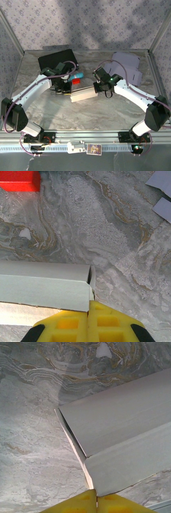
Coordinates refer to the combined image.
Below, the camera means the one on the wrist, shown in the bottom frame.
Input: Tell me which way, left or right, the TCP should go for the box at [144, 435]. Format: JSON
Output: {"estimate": "right"}
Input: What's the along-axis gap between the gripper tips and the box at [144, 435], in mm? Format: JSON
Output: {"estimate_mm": 23}
